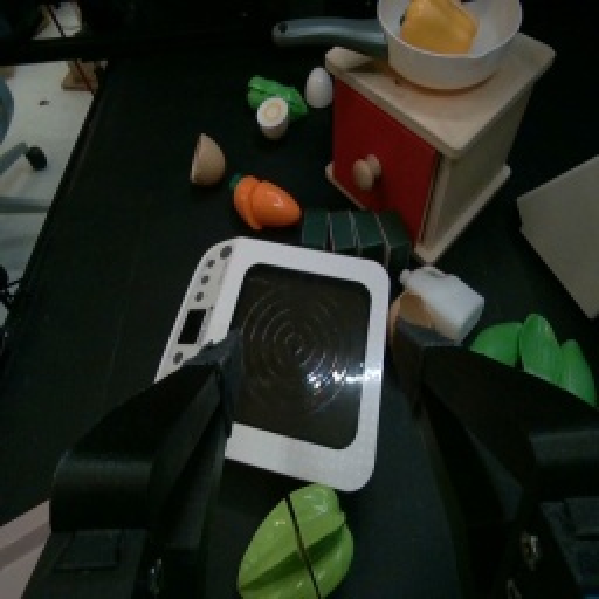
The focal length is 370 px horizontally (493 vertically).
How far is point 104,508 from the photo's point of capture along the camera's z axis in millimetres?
69

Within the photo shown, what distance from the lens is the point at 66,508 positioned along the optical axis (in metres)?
0.069

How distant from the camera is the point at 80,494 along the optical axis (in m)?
0.070

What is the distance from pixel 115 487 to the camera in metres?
0.070

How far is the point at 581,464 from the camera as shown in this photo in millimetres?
71

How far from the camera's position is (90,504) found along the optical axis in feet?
0.228

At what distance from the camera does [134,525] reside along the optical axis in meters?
0.070
